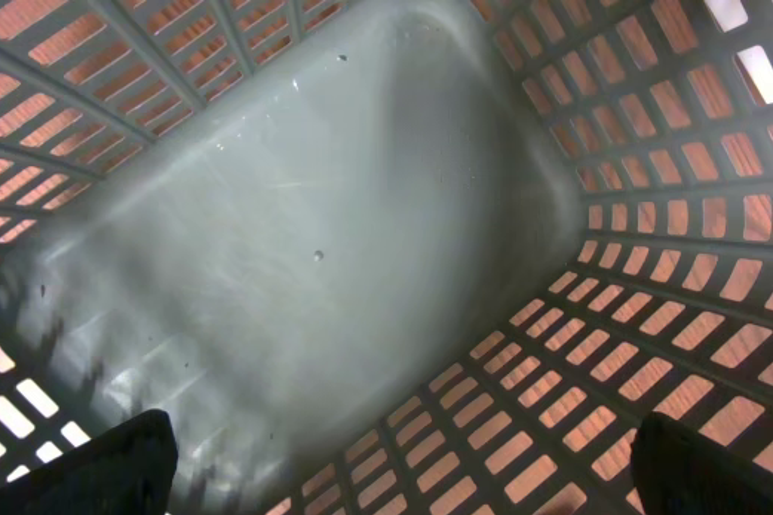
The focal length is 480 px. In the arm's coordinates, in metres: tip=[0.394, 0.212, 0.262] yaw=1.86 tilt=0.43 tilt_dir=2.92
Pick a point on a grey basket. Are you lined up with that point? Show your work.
Grey basket: at (306, 254)
Spot straight below the gripper: (318, 284)
Offset right in the picture: about -0.009 m
Offset up in the picture: about 0.022 m
Picture right, in the arm's axes = (cos(yaw), sin(yaw)) = (cos(1.86), sin(1.86)) = (-0.285, 0.958)
Picture up, in the arm's axes = (-sin(yaw), cos(yaw)) = (-0.958, -0.285)
Move = offset right * picture right + offset up * picture up = -0.009 * (-0.285, 0.958) + 0.022 * (-0.958, -0.285) = (-0.019, -0.015) m
Goal = tip + move = (0.394, 0.212) + (-0.019, -0.015) = (0.375, 0.197) m
Length of the move = sqrt((-0.019)^2 + (-0.015)^2) = 0.024 m
Lined up (within 0.02 m)? 0.024 >= 0.02, so no
